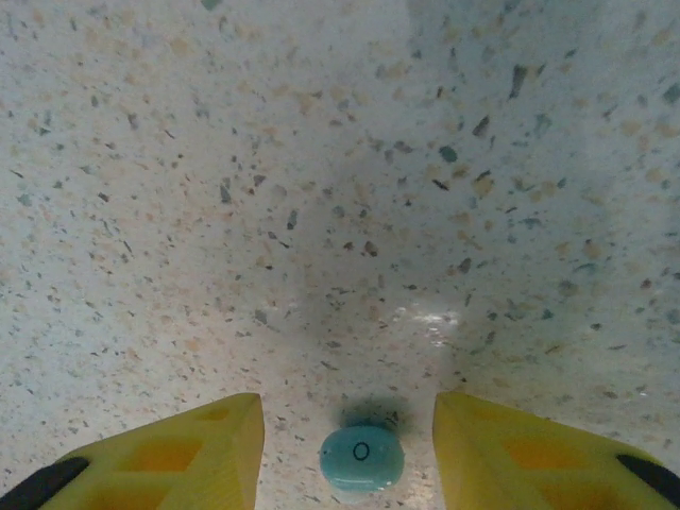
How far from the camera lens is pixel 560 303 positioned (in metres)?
0.079

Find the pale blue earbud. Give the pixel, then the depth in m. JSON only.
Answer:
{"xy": [361, 456], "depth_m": 0.099}

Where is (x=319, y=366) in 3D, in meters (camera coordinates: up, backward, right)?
(-0.027, -0.105, -0.006)

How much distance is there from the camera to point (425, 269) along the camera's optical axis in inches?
3.33

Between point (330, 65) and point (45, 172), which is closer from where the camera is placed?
point (330, 65)

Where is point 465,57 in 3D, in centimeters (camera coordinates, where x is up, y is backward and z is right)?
(3.2, -6.6, 2.0)

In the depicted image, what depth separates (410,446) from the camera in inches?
4.23

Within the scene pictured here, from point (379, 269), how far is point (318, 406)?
0.151 feet

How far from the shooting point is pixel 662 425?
0.084 meters

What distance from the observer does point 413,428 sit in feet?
0.343

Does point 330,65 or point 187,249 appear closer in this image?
point 330,65

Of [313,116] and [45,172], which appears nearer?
[313,116]

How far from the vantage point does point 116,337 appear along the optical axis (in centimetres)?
12.4

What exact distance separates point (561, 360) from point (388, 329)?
3.6 centimetres

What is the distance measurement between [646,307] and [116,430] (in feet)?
0.534

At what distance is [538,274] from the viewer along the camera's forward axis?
0.256 ft

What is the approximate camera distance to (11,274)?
12.6 cm

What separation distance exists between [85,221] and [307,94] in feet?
0.232
